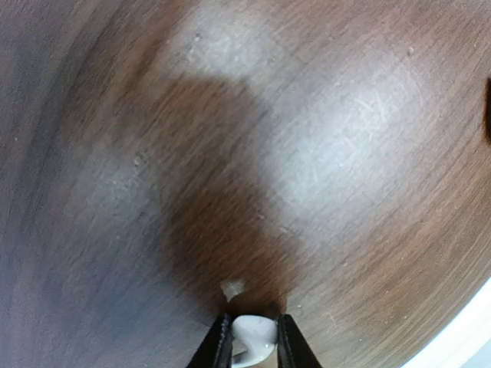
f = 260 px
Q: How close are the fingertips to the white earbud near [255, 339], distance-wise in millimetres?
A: 7
